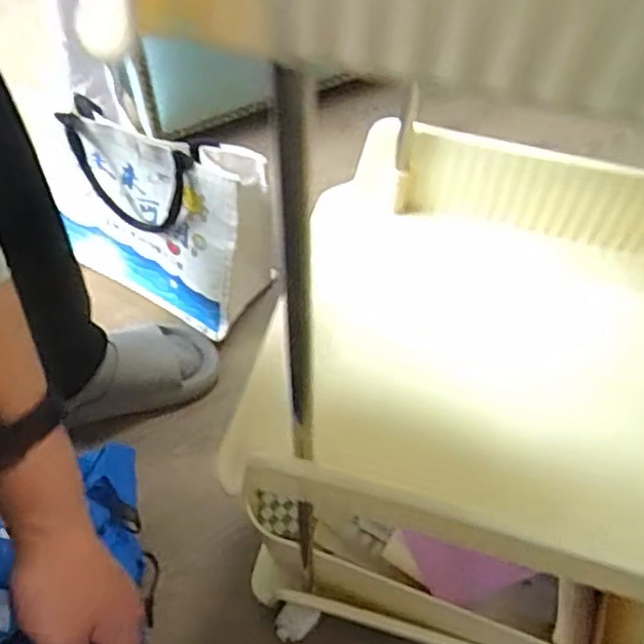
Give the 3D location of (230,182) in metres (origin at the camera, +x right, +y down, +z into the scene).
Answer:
(-0.105, -0.160, 0.778)

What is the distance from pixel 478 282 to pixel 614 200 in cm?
12.1

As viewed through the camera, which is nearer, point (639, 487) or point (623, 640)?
point (639, 487)

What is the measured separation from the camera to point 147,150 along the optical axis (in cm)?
80.9

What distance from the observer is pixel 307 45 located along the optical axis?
0.17m

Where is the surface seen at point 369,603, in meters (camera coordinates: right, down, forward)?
(0.044, 0.263, 0.631)

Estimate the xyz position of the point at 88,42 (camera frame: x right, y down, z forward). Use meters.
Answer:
(-0.343, -0.411, 0.996)

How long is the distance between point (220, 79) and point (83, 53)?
208 millimetres

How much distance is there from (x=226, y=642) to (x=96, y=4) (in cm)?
83.1

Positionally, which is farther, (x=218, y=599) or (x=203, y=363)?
(x=203, y=363)

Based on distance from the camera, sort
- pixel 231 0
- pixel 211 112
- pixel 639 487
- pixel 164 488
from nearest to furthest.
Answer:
pixel 231 0
pixel 639 487
pixel 164 488
pixel 211 112

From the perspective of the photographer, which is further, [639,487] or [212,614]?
[212,614]

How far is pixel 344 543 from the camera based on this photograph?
685 millimetres

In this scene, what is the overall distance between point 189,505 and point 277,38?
72.8 centimetres

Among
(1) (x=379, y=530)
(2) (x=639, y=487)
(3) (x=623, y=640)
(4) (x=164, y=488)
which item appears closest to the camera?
(2) (x=639, y=487)

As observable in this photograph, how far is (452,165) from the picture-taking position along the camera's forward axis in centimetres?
54.4

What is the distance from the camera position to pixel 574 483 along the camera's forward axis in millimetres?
440

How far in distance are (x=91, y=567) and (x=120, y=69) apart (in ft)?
2.68

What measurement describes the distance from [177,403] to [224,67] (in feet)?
1.69

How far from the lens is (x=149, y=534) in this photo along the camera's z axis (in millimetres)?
806

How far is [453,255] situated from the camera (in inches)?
23.23

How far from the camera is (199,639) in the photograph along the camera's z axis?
2.461ft

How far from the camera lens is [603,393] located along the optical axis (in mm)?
480
